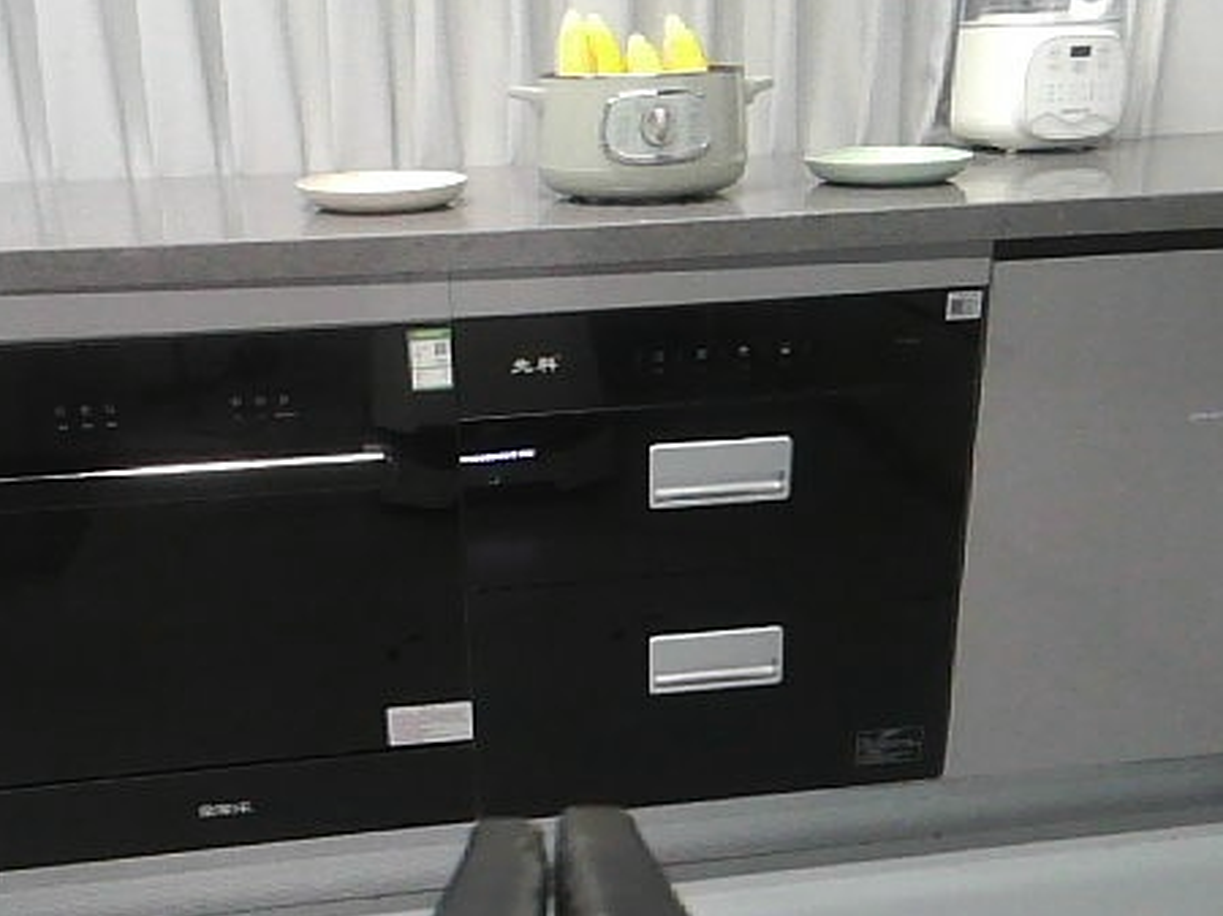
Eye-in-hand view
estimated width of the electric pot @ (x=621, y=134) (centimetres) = 12.6
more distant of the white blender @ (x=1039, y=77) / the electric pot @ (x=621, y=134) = white blender
